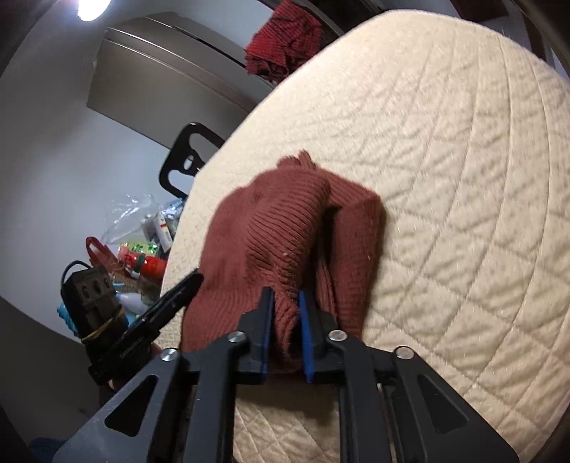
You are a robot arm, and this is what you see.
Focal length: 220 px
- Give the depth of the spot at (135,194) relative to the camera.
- About 41.0 inches.
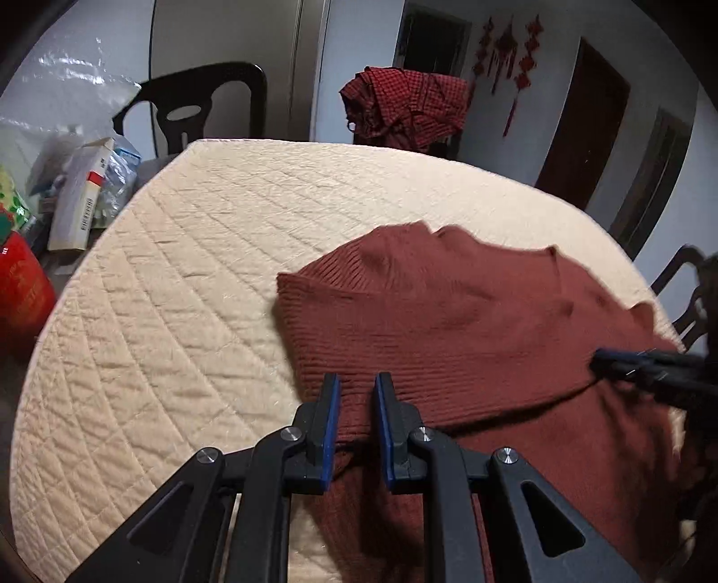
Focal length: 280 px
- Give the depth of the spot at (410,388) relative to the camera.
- About 5.1 inches.
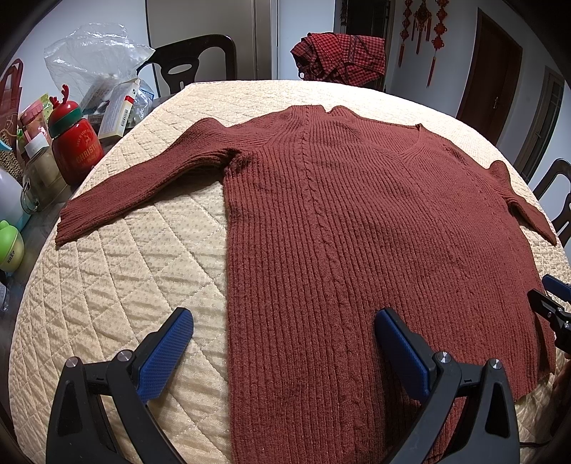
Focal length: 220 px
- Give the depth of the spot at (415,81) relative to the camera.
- About 71.1 inches.
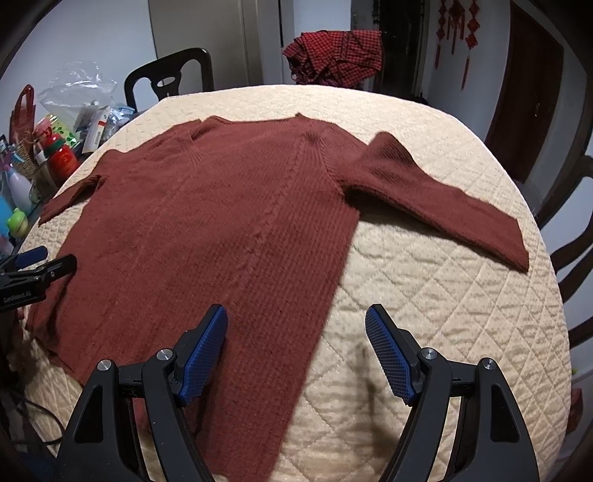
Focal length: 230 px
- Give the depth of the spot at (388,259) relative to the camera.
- About 6.2 inches.
